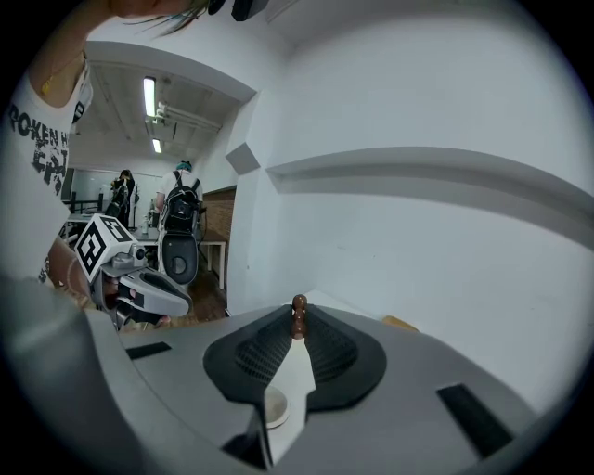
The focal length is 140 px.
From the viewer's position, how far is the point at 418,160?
47.4 centimetres

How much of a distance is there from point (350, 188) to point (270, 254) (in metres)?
0.83

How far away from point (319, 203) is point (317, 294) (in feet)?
1.85

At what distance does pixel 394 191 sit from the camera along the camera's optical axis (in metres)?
0.59

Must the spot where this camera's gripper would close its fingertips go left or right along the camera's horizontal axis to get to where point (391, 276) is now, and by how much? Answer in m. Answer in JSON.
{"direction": "right", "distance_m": 0.451}

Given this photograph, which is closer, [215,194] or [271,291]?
[271,291]

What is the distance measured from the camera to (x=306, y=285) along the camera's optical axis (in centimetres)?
92.0

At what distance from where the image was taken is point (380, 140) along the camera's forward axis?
1.588 feet

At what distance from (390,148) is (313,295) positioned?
83.6cm

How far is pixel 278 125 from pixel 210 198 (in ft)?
8.76

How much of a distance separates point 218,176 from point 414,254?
266.4cm

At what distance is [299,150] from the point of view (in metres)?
0.79

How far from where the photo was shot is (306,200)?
37.74 inches

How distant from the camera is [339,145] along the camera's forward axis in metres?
0.62

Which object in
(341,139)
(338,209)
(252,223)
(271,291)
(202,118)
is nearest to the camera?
(341,139)

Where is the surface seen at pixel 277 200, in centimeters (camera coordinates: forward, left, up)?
(116.4, 17.6, 29.3)

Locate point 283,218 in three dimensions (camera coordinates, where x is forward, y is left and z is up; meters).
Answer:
(1.106, 0.121, 0.134)

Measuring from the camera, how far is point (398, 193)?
0.58 m

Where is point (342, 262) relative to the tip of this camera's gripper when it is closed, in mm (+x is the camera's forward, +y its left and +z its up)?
(653, -256, -99)

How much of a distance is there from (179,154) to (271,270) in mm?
6707

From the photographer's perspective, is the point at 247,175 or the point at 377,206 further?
the point at 247,175

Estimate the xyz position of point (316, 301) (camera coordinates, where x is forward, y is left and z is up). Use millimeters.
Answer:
(721, -100, -361)

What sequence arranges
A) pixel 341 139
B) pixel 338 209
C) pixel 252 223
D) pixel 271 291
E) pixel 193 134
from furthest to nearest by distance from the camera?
pixel 193 134 → pixel 271 291 → pixel 252 223 → pixel 338 209 → pixel 341 139

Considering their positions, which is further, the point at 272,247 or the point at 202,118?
the point at 202,118

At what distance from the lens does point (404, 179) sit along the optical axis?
560 mm

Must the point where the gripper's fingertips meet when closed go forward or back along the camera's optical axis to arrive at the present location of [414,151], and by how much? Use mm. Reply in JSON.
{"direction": "forward", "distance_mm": 323}

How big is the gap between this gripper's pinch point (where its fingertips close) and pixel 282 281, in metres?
1.03
